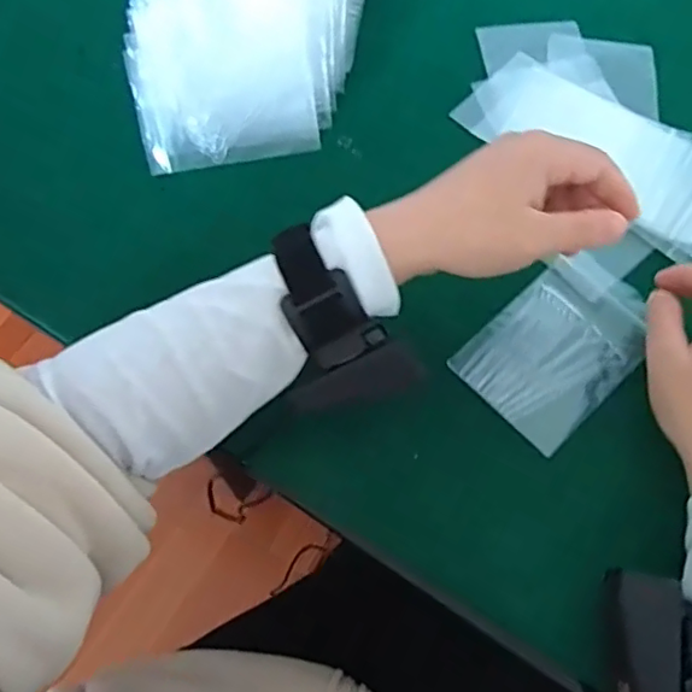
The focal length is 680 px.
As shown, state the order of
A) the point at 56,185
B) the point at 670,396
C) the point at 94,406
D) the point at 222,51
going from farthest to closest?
the point at 56,185, the point at 222,51, the point at 670,396, the point at 94,406

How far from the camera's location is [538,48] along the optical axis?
0.517 meters

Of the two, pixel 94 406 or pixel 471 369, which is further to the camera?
pixel 471 369

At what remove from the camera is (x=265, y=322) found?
0.324 meters

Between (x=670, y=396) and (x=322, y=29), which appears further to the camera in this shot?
(x=322, y=29)

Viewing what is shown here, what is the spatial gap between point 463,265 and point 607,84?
271mm

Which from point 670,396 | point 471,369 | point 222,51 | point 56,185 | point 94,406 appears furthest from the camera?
point 56,185

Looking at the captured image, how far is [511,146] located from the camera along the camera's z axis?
1.088ft

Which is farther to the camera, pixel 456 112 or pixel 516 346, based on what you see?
pixel 456 112

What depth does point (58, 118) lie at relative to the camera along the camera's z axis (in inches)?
29.04

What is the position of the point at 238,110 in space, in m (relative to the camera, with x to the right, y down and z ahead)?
(-0.075, -0.163, 0.468)

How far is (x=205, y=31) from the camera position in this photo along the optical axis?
457 mm

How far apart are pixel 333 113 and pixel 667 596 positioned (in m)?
0.376

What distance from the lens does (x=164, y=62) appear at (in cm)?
45.7

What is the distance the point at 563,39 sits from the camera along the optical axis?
0.524 metres

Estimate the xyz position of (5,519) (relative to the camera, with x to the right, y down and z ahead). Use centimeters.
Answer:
(-13.4, 6.8, 26.6)

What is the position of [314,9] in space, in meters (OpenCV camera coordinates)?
(-0.022, -0.229, 0.460)

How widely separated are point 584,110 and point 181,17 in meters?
0.287

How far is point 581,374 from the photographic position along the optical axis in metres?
0.416

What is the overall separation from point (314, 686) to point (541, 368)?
0.257 meters

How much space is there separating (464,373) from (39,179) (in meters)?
0.554

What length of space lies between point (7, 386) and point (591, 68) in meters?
0.457

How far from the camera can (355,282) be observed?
1.061ft
